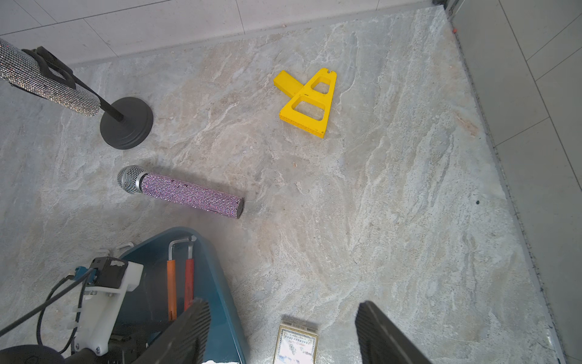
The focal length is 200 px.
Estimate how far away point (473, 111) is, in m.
0.378
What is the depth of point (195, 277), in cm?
36.6
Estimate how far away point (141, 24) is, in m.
0.474
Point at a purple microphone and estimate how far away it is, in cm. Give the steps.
Position in the image: (136, 181)
Opposite edges: (117, 175), (243, 205)
Size in the image = √((243 - 117)² + (205 - 175)²) = 130 px
Physical size ≈ 26.1 cm
Depth = focal length · physical size / size in the image = 200 · 26.1 / 130 = 40.2 cm
